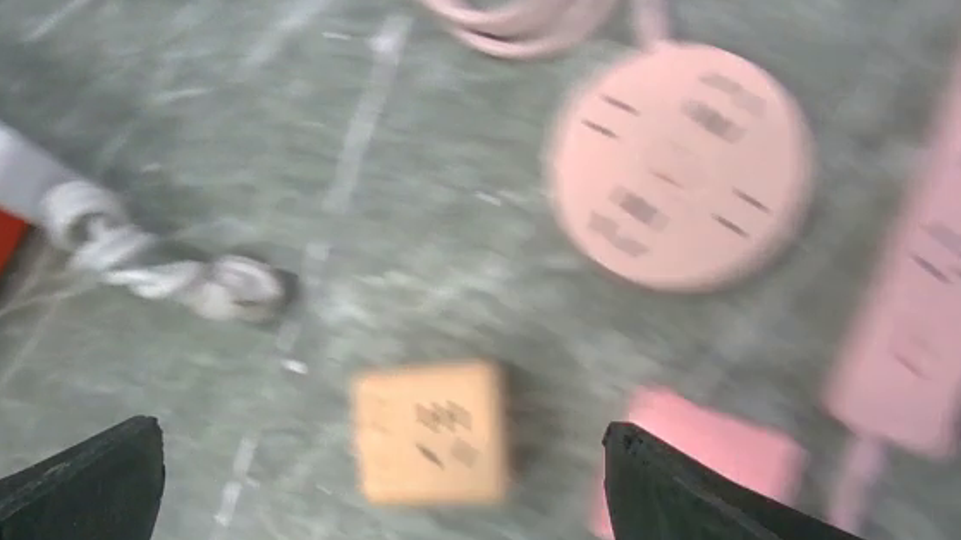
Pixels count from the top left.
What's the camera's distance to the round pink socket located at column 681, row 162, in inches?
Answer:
Roughly 11.9 in from the viewpoint.
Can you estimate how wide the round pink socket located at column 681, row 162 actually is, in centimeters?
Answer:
Close to 10.3 cm.
